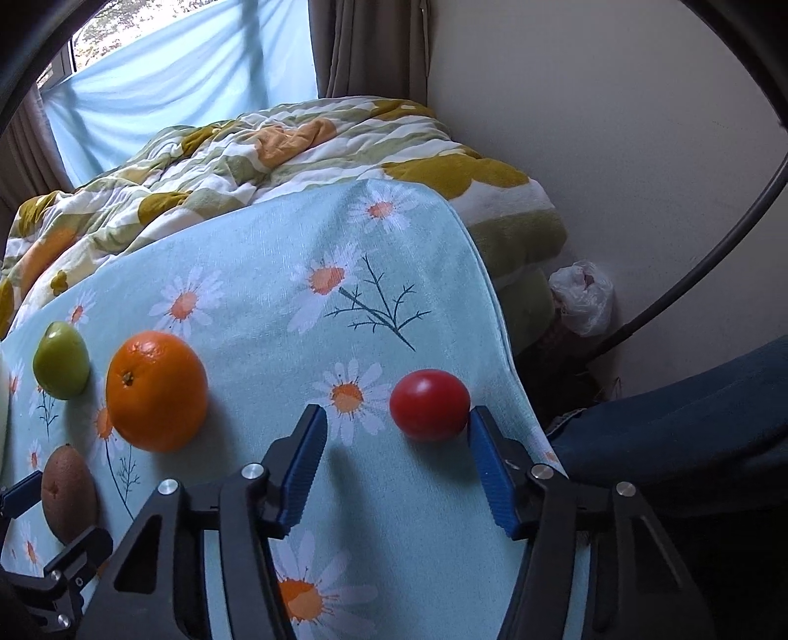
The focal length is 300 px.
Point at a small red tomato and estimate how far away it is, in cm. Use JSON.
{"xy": [429, 405], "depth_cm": 11.1}
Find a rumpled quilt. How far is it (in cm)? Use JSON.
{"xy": [275, 148], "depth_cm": 57.0}
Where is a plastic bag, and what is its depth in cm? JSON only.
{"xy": [583, 295], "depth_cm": 51.8}
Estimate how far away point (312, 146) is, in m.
0.621
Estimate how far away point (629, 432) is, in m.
0.226
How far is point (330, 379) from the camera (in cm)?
14.4
